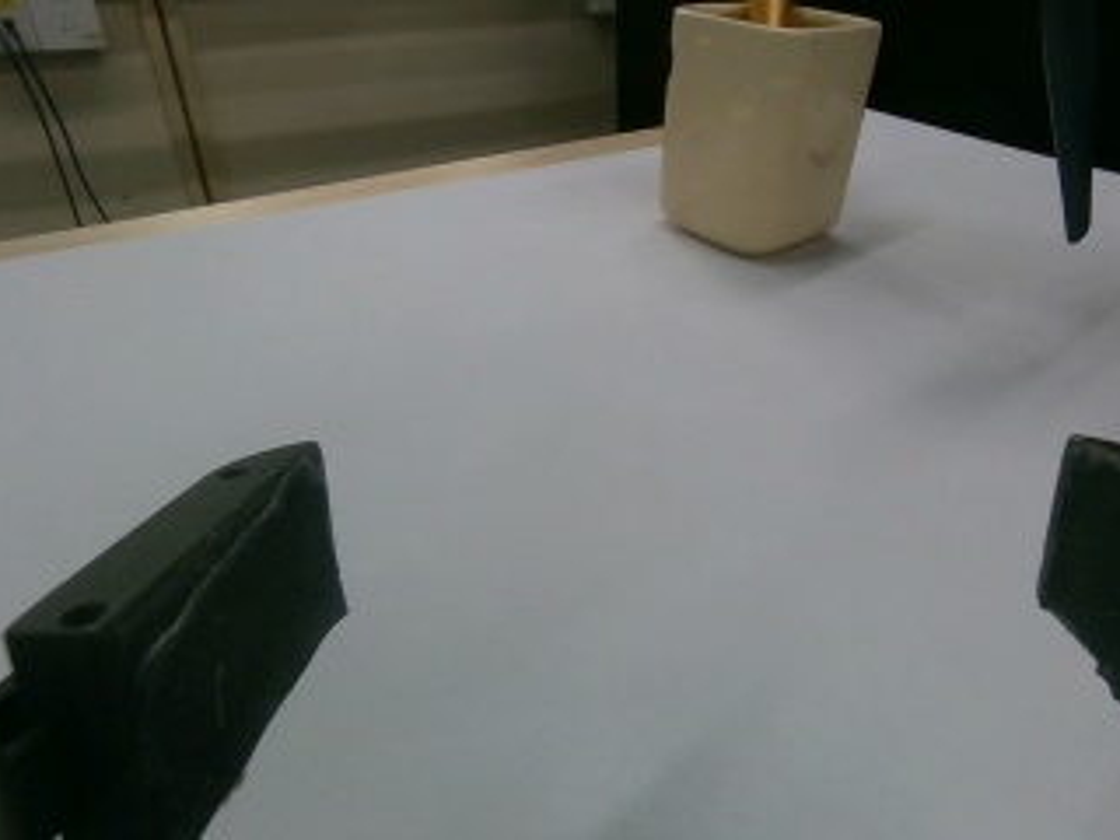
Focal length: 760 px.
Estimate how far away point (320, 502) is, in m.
0.09
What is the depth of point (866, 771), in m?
0.17
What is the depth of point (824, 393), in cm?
29.2
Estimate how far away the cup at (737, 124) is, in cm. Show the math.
Actual size ≈ 9.5 cm
Endpoints: (667, 118), (855, 136)
Apparent size = √((855 - 667)² + (136 - 118)²) = 189 px
Depth = focal length · actual size / apparent size = 760 · 9.5 / 189 = 38.2 cm
